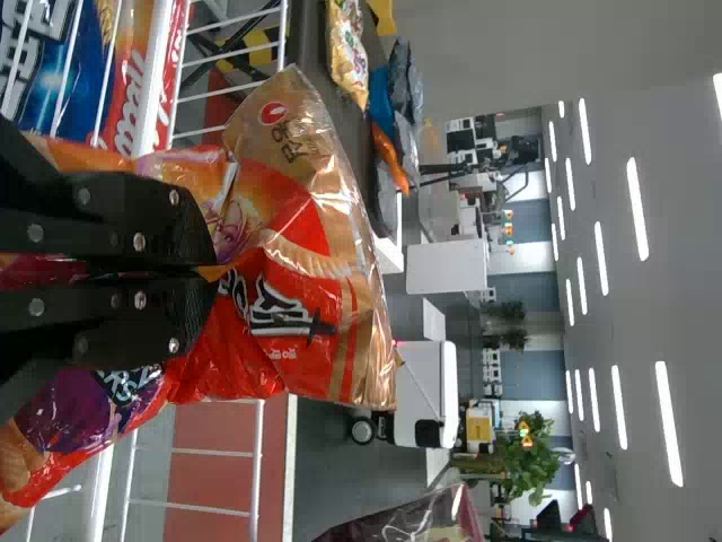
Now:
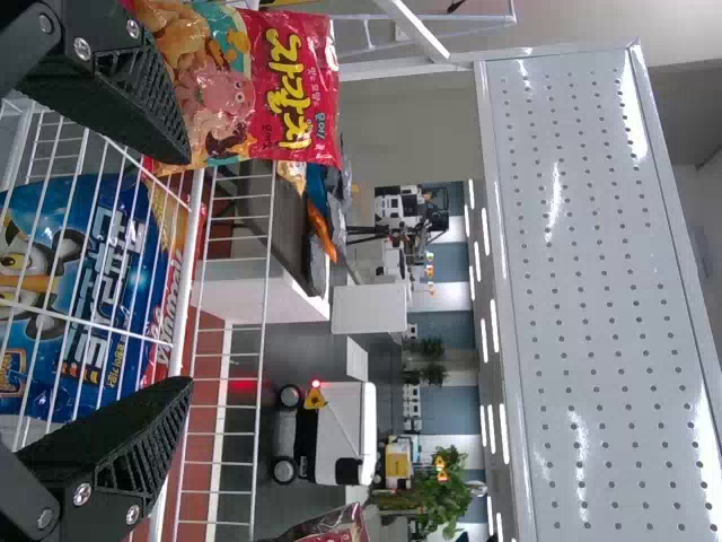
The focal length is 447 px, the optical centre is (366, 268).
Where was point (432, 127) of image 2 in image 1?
[517, 33]
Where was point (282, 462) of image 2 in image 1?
[360, 422]
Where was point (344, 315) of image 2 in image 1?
[419, 273]
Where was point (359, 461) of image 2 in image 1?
[440, 423]
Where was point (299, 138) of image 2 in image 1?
out of view
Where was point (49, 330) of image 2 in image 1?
out of view
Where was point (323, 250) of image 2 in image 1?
[392, 179]
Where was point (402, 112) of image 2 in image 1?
[480, 17]
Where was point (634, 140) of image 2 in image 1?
out of view
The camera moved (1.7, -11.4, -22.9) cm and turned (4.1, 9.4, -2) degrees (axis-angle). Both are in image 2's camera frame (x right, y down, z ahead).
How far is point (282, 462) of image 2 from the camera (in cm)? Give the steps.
Same point in image 1: (360, 422)
Lens distortion: small
With the camera's turn undone = (360, 422) rotated by (-4.1, -9.4, 2) degrees = (278, 460)
Shift in x = 278 - 282 = -4 px, too small to triangulate
Depth ≈ 312.5 cm
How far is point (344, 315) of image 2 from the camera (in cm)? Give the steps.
Same point in image 1: (419, 273)
Lens distortion: small
With the camera's turn undone = (419, 273) rotated by (-4.1, -9.4, 2) degrees = (345, 306)
Shift in y = 306 - 315 = -9 px, too small to triangulate
Depth ≈ 504.0 cm
